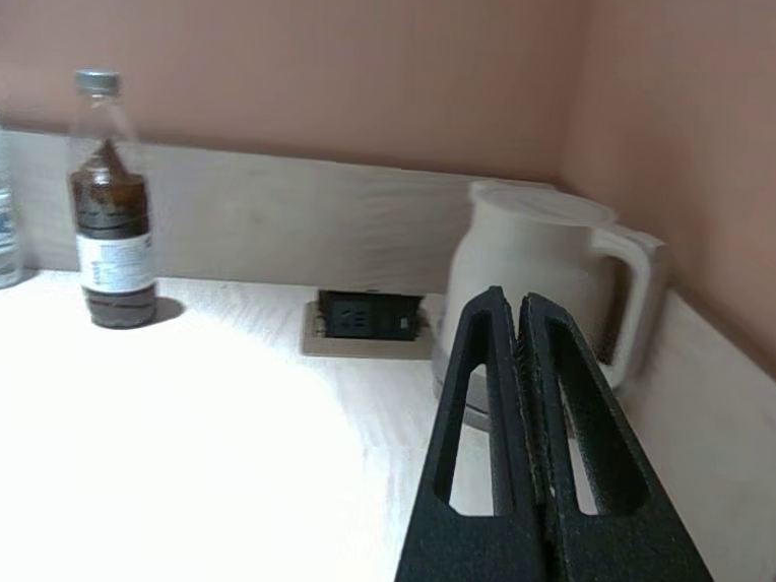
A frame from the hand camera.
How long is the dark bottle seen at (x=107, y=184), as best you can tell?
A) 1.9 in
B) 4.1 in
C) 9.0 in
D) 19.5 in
C) 9.0 in
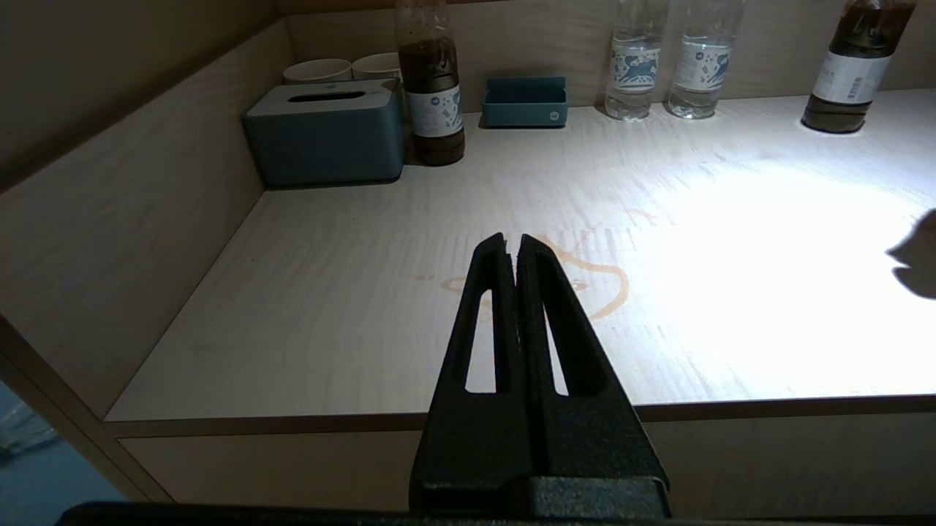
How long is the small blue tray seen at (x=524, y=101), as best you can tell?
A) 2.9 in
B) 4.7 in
B) 4.7 in
